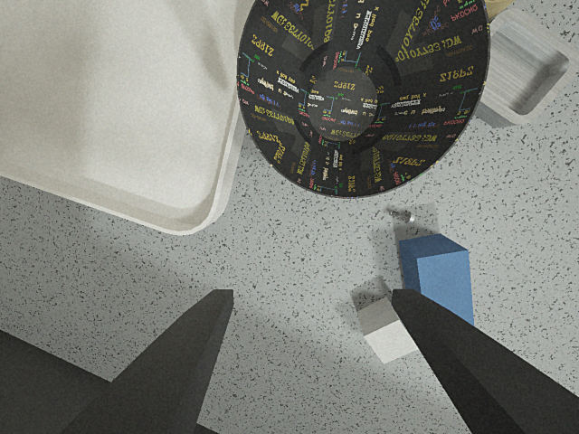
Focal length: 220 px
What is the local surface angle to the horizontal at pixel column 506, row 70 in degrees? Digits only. 0
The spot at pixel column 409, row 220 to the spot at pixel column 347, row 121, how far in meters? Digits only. 0.111
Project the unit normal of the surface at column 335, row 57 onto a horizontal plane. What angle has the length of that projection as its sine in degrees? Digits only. 54
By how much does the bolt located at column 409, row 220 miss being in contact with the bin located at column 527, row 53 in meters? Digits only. 0.098
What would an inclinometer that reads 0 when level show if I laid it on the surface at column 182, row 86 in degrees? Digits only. 0
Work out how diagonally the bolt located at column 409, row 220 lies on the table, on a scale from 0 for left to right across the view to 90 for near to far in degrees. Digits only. 16
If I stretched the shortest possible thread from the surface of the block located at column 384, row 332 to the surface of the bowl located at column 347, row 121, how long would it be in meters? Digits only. 0.136
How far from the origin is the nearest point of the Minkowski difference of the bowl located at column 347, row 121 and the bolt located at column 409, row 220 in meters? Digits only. 0.063
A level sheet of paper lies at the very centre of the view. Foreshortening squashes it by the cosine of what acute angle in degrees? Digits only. 16
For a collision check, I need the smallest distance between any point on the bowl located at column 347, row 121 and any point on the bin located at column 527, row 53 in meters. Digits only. 0.036
